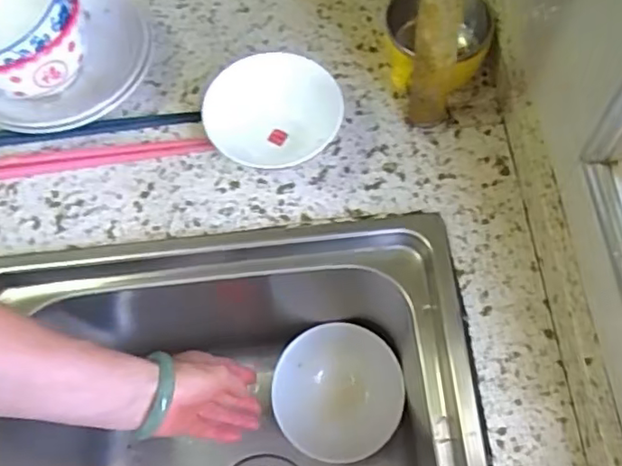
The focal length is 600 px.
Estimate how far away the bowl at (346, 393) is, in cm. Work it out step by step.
Edge pixels: (338, 322), (338, 464)
Real size ≈ 15.0 cm
Apparent size = 464 - 322 = 142 px
Depth = focal length · real size / apparent size = 600 · 15.0 / 142 = 63.4 cm
